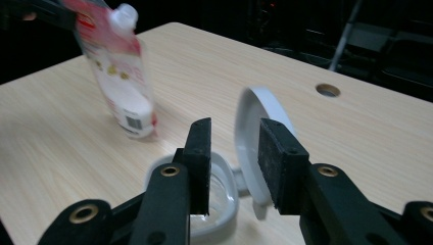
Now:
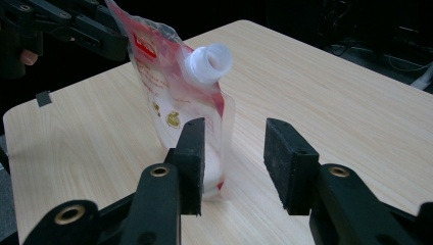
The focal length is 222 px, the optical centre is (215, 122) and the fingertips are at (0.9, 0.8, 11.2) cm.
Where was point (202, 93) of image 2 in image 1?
[125, 41]
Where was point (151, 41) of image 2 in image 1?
[90, 14]
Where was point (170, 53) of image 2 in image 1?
[102, 17]
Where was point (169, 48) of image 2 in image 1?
[101, 13]
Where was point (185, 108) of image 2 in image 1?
[118, 59]
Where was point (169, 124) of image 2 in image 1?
[109, 74]
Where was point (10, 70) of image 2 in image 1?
out of view
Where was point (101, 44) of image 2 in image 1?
[57, 17]
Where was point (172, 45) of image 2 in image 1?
[102, 10]
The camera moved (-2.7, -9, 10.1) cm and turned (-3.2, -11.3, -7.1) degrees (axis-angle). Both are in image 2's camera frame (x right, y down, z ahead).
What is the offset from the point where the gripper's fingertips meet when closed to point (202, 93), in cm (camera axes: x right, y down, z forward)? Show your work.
Same point in image 1: (125, 41)
Lens distortion: small
Without the rotation = (125, 41) rotated by (3.2, 11.3, 7.1) degrees = (182, 24)
Shift in y = 24 − 93 = -69 px
Pixels from centre = 24 − 122 = -98 px
Depth = (focal length × move down − pixels from centre × move ahead) ÷ shift = (222 × (-9) − (-98) × 10.1) ÷ (-69) = (-1998 − (-989.8)) ÷ (-69) = -1008.2 ÷ (-69) = 14.6 cm
Right of the camera = (x − centre x) × depth ÷ focal length = (202 − 215) × 14.6 ÷ 222 = -0.9 cm
Down from the camera = (y − centre y) × depth ÷ focal length = (93 − 122) × 14.6 ÷ 222 = -1.9 cm
Offset = (right, down, depth) − fingertips = (-0.9, -1.9, 14.6) − (0.9, 0.8, 11.2) = (-1.8, -2.7, 3.4) cm
Between the fingers? no
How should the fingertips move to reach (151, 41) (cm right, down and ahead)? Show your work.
Same point in image 1: (90, 14)
Lens distortion: small
Without the rotation = (90, 14) rotated by (3.2, 11.3, 7.1) degrees = (154, -4)
Shift in y = -4 − 41 = -45 px
Pixels from centre = -4 − 122 = -126 px
Depth = (focal length × move down − pixels from centre × move ahead) ÷ shift = (222 × (-9) − (-126) × 10.1) ÷ (-45) = (-1998 − (-1272.6)) ÷ (-45) = -725.4 ÷ (-45) = 16.1 cm
Right of the camera = (x − centre x) × depth ÷ focal length = (151 − 215) × 16.1 ÷ 222 = -4.6 cm
Down from the camera = (y − centre y) × depth ÷ focal length = (41 − 122) × 16.1 ÷ 222 = -5.9 cm
Offset = (right, down, depth) − fingertips = (-4.6, -5.9, 16.1) − (0.9, 0.8, 11.2) = (-5.5, -6.7, 4.9) cm
Between the fingers? no
